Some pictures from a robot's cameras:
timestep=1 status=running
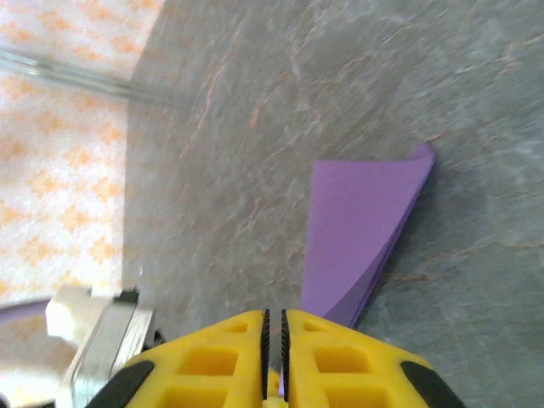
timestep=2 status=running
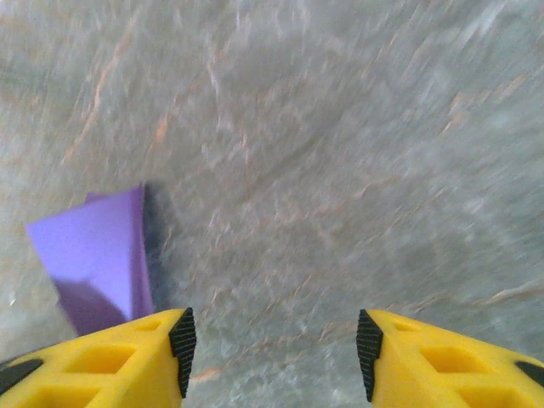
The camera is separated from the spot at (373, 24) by 14.6 cm.
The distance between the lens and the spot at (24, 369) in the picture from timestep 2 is 6.2 cm.
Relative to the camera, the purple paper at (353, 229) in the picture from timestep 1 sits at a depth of 18.3 cm.
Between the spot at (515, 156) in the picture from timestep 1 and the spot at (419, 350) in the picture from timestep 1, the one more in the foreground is the spot at (515, 156) in the picture from timestep 1.
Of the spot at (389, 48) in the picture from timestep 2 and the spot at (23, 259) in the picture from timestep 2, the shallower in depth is the spot at (389, 48) in the picture from timestep 2.
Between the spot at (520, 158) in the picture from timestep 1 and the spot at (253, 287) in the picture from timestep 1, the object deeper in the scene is the spot at (253, 287) in the picture from timestep 1.
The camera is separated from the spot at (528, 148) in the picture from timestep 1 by 12.0 cm.
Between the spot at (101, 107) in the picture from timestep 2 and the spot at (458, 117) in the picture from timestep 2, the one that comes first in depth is the spot at (458, 117) in the picture from timestep 2.
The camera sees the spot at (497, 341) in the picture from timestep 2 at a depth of 11.6 cm.
